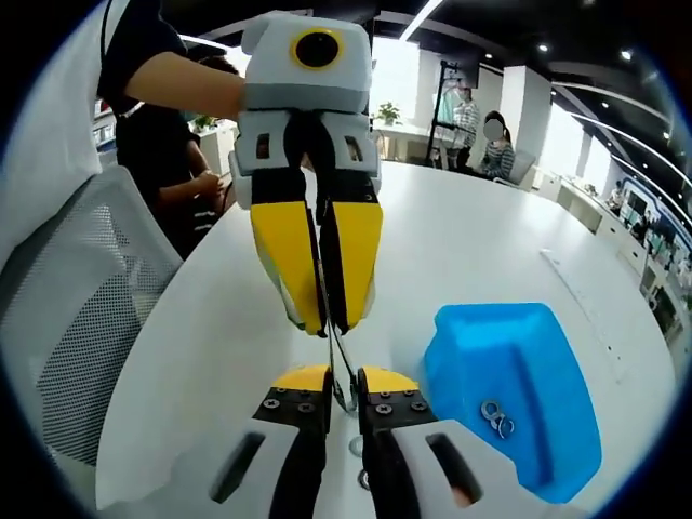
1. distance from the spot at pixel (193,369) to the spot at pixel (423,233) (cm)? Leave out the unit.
32.3
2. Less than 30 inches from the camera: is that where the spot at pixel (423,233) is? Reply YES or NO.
YES
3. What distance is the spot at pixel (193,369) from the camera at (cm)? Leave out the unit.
13.7
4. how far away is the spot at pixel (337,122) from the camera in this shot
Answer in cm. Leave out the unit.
11.7
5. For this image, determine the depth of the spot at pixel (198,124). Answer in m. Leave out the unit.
2.444
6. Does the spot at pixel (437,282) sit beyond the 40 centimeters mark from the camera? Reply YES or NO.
NO
